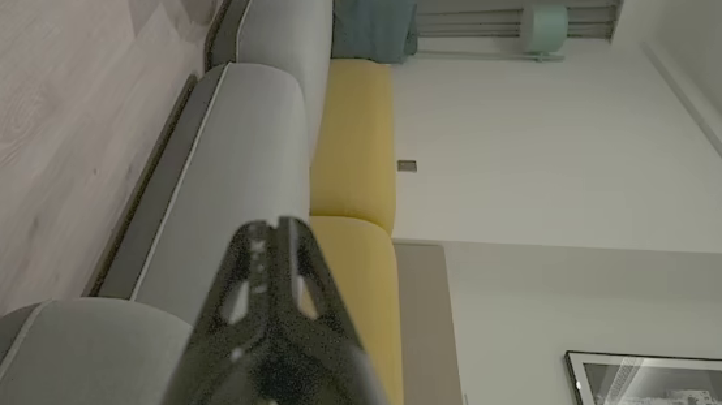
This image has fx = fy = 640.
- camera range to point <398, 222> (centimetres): 302
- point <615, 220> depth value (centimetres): 317
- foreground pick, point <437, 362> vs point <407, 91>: point <437, 362>
